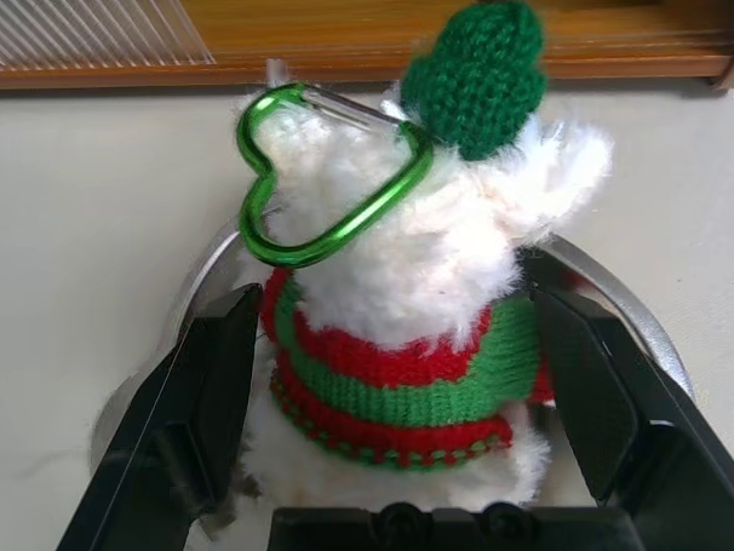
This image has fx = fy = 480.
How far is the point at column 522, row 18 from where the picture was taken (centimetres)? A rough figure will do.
9 cm.
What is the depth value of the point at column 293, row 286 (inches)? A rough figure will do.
5 in.
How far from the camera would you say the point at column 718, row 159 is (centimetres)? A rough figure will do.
18 cm.
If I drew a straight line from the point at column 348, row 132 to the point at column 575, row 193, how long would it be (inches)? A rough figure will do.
2 in.
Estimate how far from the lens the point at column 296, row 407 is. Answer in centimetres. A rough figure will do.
12 cm.
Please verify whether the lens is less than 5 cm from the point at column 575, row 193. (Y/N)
N.
